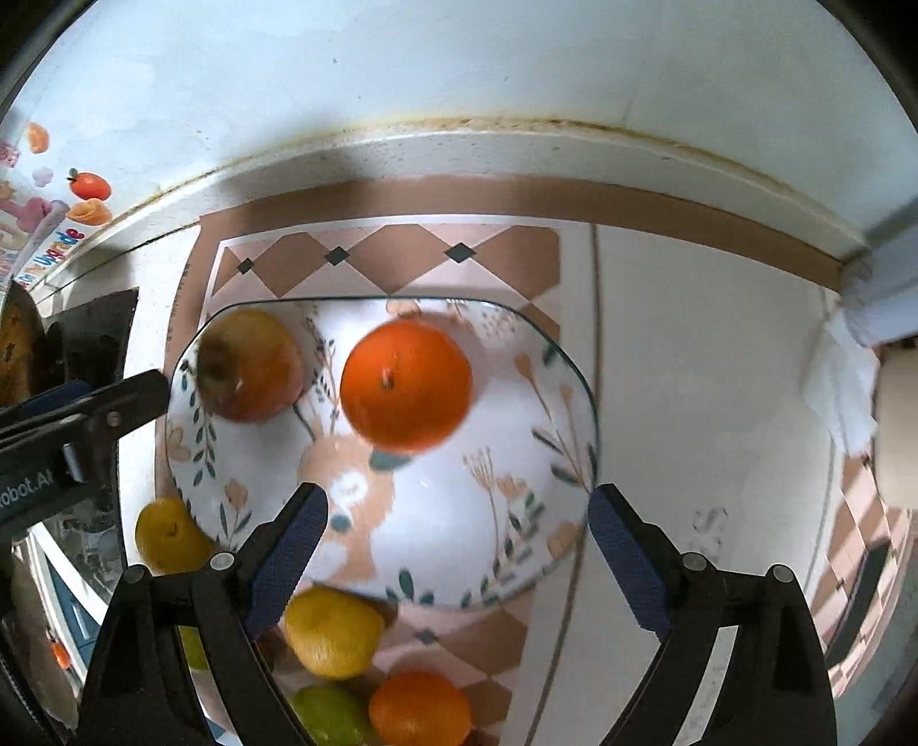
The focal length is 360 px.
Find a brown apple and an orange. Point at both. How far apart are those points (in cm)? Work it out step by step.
Brown apple: pixel (250, 364), depth ≈ 15.1 cm
Orange: pixel (406, 379), depth ≈ 14.3 cm
Offset across the image ≈ 8.0 cm
Depth offset = 15.1 - 14.3 = 0.8 cm
Distance = √(offset across the image² + depth offset²) = √(8.0² + 0.8²) = 8.0 cm
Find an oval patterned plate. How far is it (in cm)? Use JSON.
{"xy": [463, 524], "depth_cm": 18.0}
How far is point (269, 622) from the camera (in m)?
0.063
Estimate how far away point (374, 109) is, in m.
0.160
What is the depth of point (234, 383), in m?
0.148
